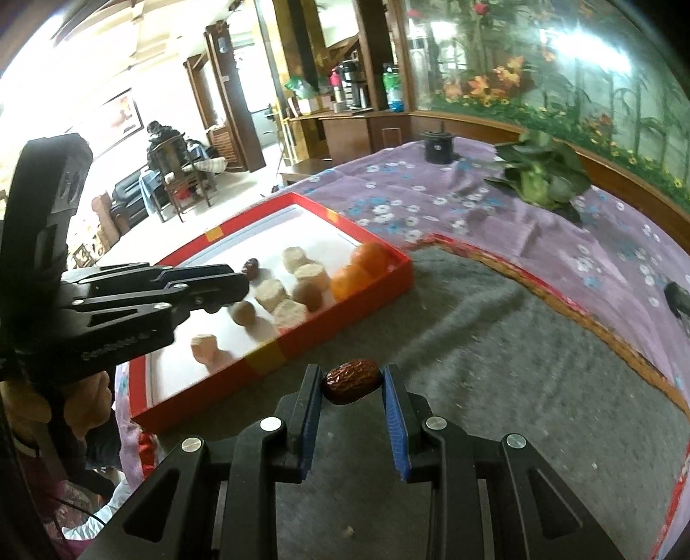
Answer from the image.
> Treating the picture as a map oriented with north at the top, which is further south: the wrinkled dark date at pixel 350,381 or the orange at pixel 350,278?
The wrinkled dark date
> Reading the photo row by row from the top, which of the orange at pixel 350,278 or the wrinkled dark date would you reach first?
The orange
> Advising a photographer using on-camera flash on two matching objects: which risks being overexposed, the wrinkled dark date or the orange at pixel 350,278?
The wrinkled dark date
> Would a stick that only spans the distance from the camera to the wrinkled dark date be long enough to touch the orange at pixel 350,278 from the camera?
No
